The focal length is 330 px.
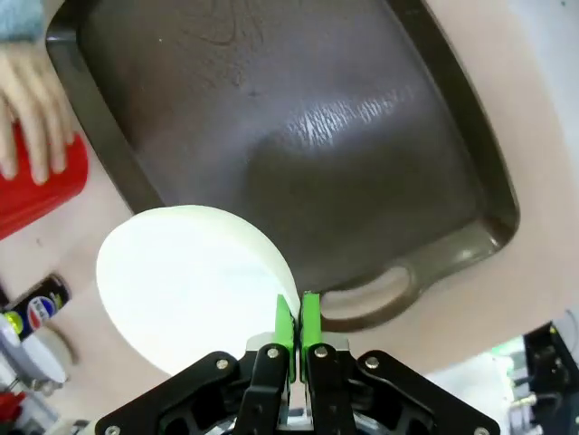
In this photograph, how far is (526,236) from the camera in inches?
9.16

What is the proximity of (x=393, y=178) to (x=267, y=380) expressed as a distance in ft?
0.623

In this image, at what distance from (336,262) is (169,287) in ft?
0.497

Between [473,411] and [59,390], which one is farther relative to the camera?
[59,390]

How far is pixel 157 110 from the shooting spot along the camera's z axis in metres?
0.253

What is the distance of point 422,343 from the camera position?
0.972 ft

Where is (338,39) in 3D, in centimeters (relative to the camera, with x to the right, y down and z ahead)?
(3.2, -13.1, 20.6)

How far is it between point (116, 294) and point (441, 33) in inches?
9.93

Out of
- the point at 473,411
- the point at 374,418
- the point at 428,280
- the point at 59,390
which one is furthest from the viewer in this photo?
the point at 59,390

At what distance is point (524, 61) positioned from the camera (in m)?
0.181

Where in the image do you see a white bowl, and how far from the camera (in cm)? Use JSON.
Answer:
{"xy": [182, 281], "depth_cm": 16.3}

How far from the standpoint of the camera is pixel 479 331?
0.278 meters

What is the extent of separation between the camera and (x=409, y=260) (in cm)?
25.7

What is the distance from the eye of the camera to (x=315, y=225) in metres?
0.266

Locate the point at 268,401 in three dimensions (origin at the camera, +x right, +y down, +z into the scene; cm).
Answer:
(-0.7, 4.7, 7.8)

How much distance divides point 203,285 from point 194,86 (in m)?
0.164

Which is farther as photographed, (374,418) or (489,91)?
(489,91)

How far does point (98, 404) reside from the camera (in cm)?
51.7
